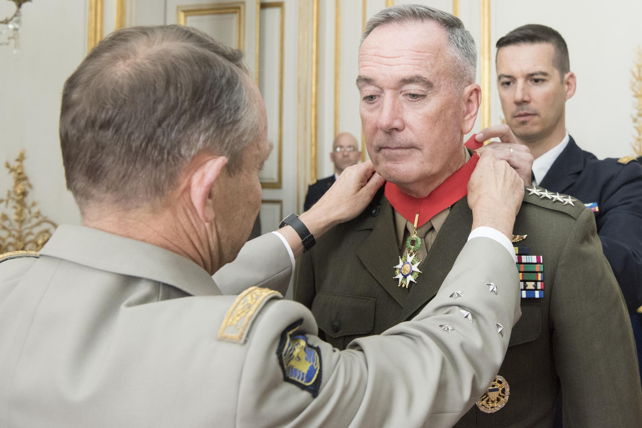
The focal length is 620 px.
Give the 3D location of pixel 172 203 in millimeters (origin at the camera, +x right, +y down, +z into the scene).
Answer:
(-221, -15, 929)

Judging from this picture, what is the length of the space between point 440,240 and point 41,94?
89.7 inches

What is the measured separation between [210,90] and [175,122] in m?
0.07

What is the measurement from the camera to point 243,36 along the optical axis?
5213 millimetres

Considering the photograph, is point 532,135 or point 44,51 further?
point 44,51

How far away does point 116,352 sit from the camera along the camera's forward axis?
30.0 inches

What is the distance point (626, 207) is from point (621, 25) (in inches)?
124

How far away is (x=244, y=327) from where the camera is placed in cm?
75

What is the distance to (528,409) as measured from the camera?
133 cm

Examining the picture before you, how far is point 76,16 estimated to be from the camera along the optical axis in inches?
121

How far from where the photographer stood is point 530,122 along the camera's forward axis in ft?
7.24

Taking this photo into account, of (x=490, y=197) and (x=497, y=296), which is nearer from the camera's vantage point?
(x=497, y=296)

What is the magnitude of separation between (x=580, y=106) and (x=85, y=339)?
4.47 meters

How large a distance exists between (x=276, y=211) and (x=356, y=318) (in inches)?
159

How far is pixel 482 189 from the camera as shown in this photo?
4.32ft

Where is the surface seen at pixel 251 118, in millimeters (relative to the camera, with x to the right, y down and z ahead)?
(-109, -149, 967)

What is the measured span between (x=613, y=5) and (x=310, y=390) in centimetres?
465

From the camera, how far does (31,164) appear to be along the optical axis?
2.94 m

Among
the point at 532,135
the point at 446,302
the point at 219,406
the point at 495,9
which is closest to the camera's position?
the point at 219,406

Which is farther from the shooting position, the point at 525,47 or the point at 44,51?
the point at 44,51

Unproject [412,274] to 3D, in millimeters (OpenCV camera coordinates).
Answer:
(213, 141, 1438)

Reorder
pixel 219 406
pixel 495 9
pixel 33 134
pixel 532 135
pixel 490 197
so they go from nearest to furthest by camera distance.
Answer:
pixel 219 406
pixel 490 197
pixel 532 135
pixel 33 134
pixel 495 9

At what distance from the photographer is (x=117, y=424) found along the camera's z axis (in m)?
0.75
